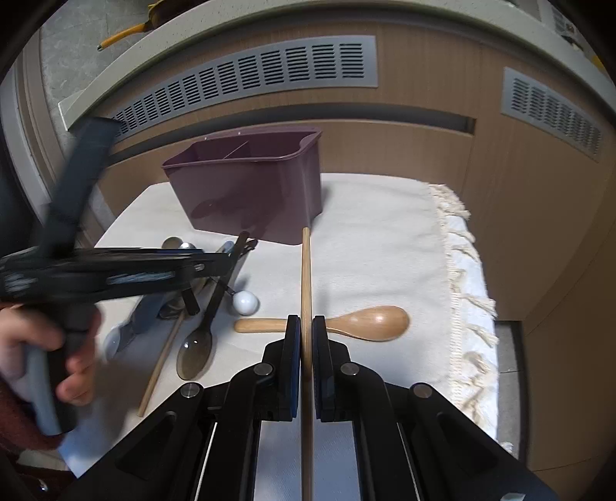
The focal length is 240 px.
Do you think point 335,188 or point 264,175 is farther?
point 335,188

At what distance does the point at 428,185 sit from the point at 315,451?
0.359 meters

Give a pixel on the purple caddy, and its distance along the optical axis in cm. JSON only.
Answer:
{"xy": [254, 192], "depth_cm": 22.0}

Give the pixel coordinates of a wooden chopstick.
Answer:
(306, 270)

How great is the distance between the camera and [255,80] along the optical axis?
27.0 cm

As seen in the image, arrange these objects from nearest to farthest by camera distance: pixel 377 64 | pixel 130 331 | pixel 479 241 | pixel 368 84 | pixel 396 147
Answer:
pixel 130 331 → pixel 377 64 → pixel 368 84 → pixel 396 147 → pixel 479 241

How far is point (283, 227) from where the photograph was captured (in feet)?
0.802

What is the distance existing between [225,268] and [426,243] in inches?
8.00

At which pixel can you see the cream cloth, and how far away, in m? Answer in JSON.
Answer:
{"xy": [384, 239], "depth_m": 0.247}

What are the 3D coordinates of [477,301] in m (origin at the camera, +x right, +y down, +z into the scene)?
(0.154, 0.037, 0.171)

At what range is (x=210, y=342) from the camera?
18.1 centimetres

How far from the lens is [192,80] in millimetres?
273

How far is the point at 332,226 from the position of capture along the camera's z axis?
273mm

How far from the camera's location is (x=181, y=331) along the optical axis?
19.8 cm

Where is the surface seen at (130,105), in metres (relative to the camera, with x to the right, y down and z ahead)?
(-0.364, -0.321, 0.307)

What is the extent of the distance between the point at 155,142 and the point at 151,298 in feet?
1.212

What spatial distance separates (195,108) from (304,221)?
299mm

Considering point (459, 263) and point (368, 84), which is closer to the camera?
point (459, 263)

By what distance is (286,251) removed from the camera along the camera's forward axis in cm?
25.5

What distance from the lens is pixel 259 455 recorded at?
12.2 centimetres
